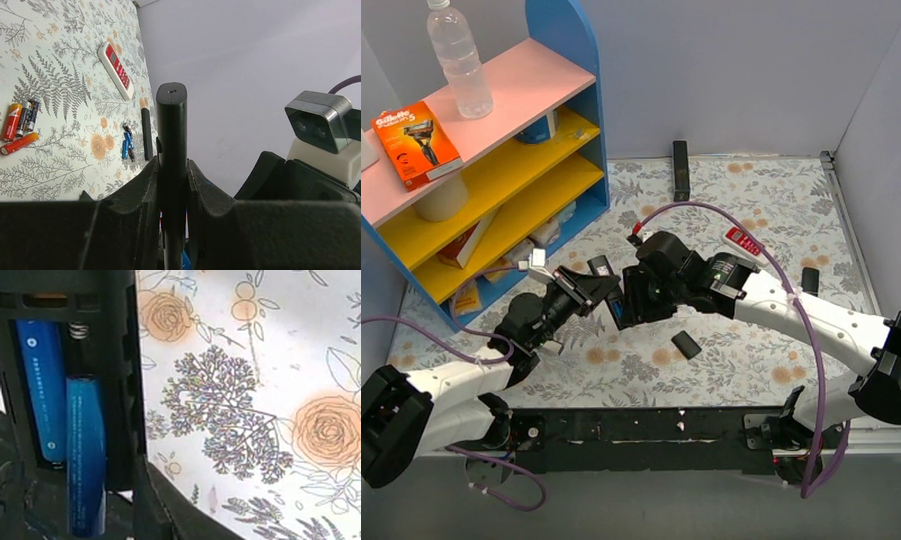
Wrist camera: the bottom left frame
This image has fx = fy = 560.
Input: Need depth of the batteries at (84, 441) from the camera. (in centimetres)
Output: 13.9
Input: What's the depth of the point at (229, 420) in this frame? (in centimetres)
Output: 31.6
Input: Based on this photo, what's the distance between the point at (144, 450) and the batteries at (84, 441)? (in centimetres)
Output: 1.8
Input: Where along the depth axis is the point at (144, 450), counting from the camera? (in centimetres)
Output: 14.9
